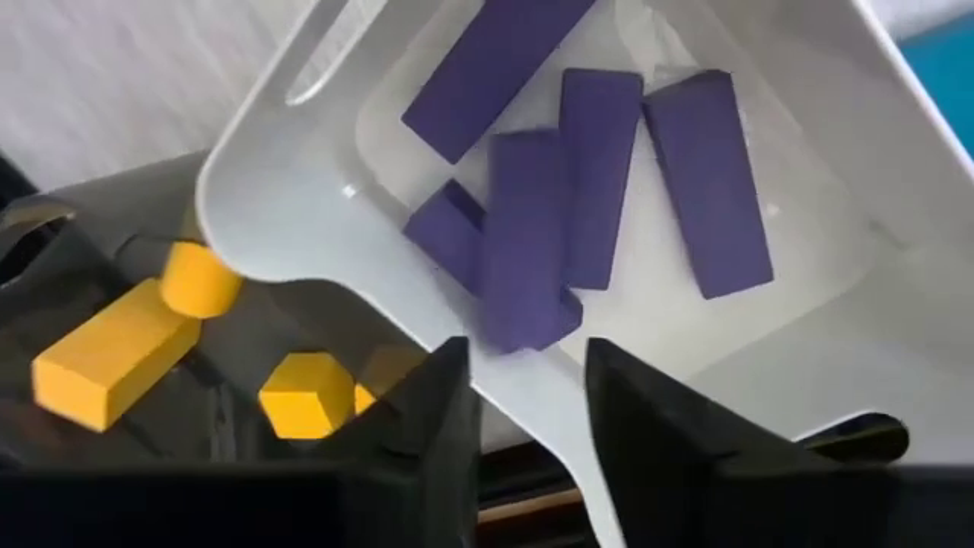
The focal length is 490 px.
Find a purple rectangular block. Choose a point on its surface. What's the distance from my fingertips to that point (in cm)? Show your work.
Where the fingertips would meet: at (535, 358), depth ≈ 10.9 cm
Purple rectangular block: at (600, 92), depth ≈ 15.6 cm
Forward = object depth - fingertip depth = 15.6 - 10.9 = 4.7 cm
Right of the fingertips ≈ 2.5 cm
Down from the fingertips ≈ -7.7 cm
Total distance = sqrt(forward^2 + right^2 + down^2) = sqrt(4.7^2 + 2.5^2 + (-7.7)^2) = 9.4 cm
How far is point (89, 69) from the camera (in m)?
0.195
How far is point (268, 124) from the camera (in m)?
0.119
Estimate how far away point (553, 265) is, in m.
0.184
